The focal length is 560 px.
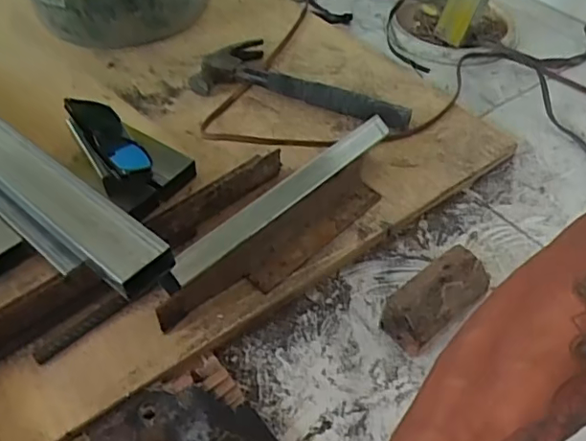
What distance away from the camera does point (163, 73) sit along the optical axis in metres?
0.766

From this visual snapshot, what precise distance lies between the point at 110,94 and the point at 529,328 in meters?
0.614

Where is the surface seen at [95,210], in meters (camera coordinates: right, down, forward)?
(-0.174, -0.009, 0.489)

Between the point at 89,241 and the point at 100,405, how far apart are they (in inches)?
5.28

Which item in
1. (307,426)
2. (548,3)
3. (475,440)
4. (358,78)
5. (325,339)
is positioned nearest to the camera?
(475,440)

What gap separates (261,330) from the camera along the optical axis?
0.522m

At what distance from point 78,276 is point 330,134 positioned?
1.116 feet

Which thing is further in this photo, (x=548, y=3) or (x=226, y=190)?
(x=548, y=3)

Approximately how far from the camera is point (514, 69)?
82.4 cm

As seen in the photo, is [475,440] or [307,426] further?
[307,426]

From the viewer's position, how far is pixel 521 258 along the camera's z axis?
58.7 cm

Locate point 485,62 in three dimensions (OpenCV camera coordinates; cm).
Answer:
(28.7, -23.4, 82.5)

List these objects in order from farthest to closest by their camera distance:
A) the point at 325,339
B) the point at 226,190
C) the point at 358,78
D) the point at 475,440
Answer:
1. the point at 358,78
2. the point at 226,190
3. the point at 325,339
4. the point at 475,440

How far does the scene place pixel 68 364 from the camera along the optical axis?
475 millimetres

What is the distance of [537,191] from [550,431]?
1.441ft

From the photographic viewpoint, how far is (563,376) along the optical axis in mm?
258

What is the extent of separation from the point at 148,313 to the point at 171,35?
487 mm

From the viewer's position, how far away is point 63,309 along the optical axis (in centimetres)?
50.2

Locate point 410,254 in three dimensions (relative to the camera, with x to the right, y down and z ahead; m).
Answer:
(0.124, 0.036, 0.585)

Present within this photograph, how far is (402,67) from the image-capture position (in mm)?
812

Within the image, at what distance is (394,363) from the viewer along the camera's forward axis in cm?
49.9

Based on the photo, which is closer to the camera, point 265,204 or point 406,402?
point 406,402

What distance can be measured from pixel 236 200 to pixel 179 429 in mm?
248
